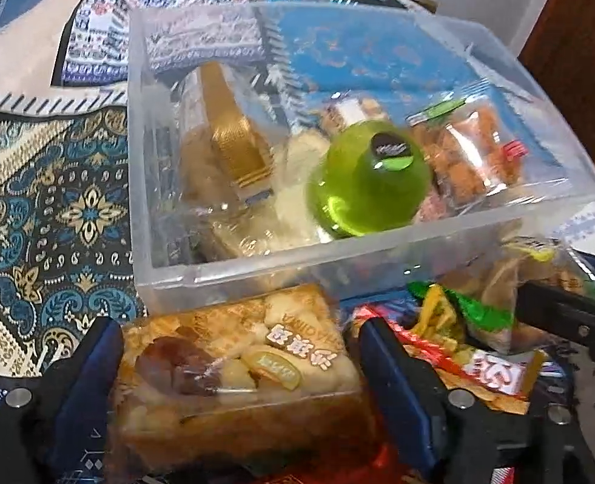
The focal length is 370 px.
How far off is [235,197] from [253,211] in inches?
1.00

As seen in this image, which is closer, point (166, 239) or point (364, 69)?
point (166, 239)

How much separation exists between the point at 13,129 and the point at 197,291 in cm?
20.9

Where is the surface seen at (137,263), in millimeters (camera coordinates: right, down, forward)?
(-44, 6, 97)

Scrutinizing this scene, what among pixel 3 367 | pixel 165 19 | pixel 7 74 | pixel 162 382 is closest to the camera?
pixel 162 382

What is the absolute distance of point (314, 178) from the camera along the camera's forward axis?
154 millimetres

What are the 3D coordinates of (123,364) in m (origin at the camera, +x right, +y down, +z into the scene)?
(-0.050, 0.036, 0.096)

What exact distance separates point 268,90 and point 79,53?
0.513 ft

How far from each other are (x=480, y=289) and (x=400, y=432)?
0.109m

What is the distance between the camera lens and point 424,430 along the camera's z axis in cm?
6.9

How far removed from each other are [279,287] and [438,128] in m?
0.147

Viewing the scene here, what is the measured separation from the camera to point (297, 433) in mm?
96

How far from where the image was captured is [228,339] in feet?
0.335

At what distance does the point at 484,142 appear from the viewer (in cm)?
19.1

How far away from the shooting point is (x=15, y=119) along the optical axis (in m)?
0.194

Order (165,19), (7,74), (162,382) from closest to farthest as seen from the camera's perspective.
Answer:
(162,382), (165,19), (7,74)

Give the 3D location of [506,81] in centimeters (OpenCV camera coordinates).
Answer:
(15.9, -11.4, 22.7)

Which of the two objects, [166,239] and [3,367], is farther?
[3,367]

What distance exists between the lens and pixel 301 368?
0.098 meters

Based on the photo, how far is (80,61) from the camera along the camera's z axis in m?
0.229

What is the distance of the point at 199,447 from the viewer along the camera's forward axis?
3.55 inches

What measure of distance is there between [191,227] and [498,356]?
0.143 m
